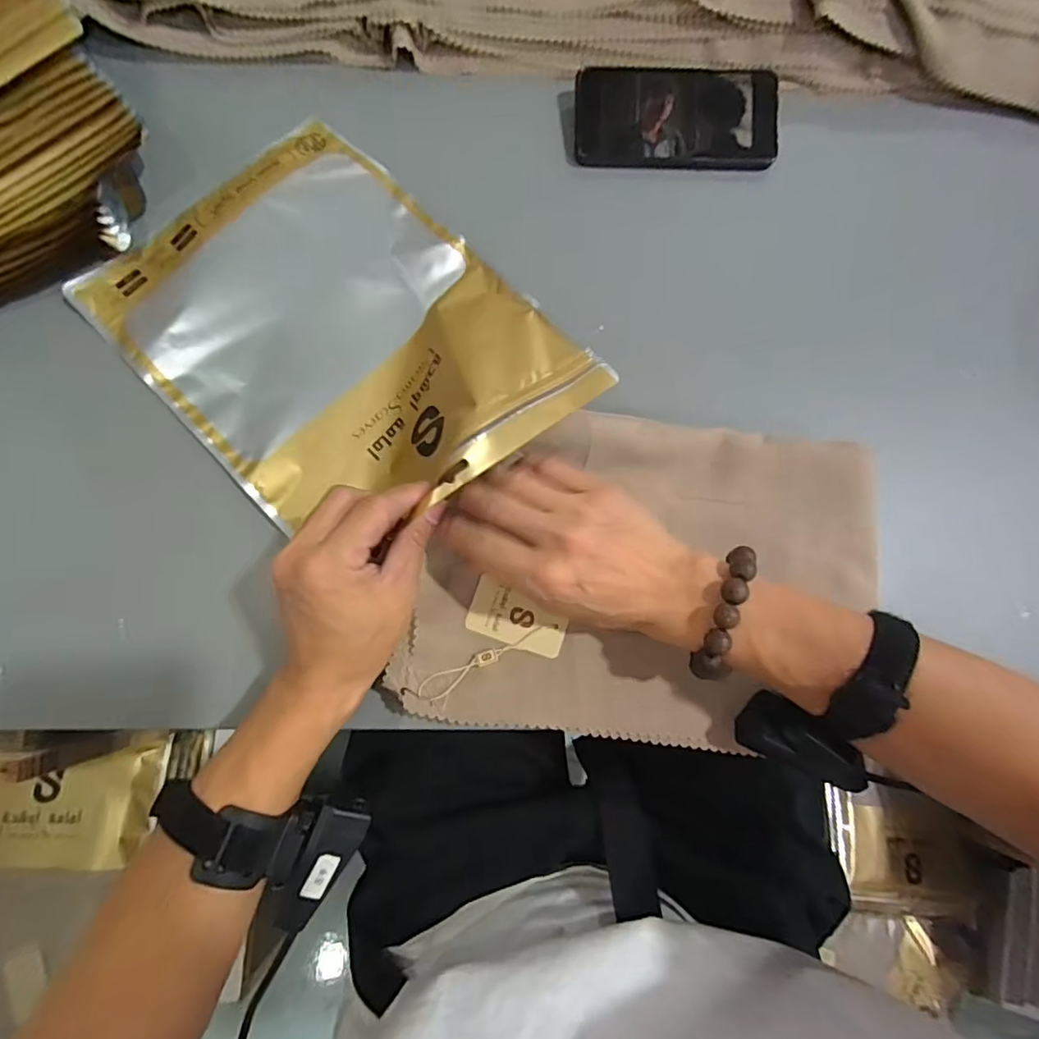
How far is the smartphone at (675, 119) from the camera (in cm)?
44.2
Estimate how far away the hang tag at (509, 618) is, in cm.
35.7
